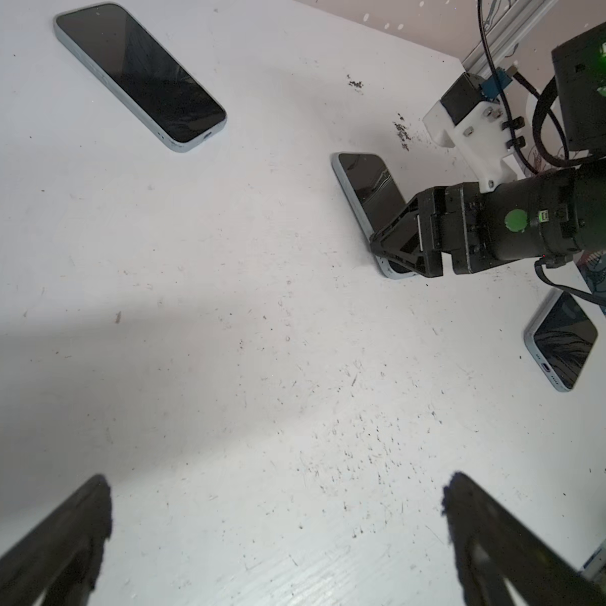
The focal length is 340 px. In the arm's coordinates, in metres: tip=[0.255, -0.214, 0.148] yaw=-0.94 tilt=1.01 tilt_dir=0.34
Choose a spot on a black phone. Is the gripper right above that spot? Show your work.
Black phone: at (101, 34)
Spot straight below the gripper: (178, 488)
Gap right in the image ≈ -0.110 m
Gap up in the image ≈ 0.332 m
Image right, in the arm's axes = (cos(yaw), sin(yaw)) = (cos(-0.94), sin(-0.94)) = (0.590, -0.808)
Image up, in the arm's axes = (-sin(yaw), cos(yaw)) = (0.808, 0.590)
Move = gap right × image right + gap up × image up = -0.110 × (0.590, -0.808) + 0.332 × (0.808, 0.590) = (0.203, 0.285) m
New position = tip + move = (0.255, -0.214) + (0.203, 0.285) = (0.458, 0.071) m
Length of the move = √(0.203² + 0.285²) = 0.350 m
Lined up (within 0.02 m)? 0.350 ≥ 0.02, so no
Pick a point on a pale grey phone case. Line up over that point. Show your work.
Pale grey phone case: at (71, 45)
Spot straight below the gripper: (178, 488)
Gap right in the image ≈ -0.129 m
Gap up in the image ≈ 0.311 m
Image right, in the arm's axes = (cos(yaw), sin(yaw)) = (cos(-0.94), sin(-0.94)) = (0.590, -0.808)
Image up, in the arm's axes = (-sin(yaw), cos(yaw)) = (0.808, 0.590)
Move = gap right × image right + gap up × image up = -0.129 × (0.590, -0.808) + 0.311 × (0.808, 0.590) = (0.175, 0.288) m
New position = tip + move = (0.255, -0.214) + (0.175, 0.288) = (0.430, 0.074) m
Length of the move = √(0.175² + 0.288²) = 0.337 m
Lined up already (within 0.02 m)? 0.337 ≥ 0.02, so no
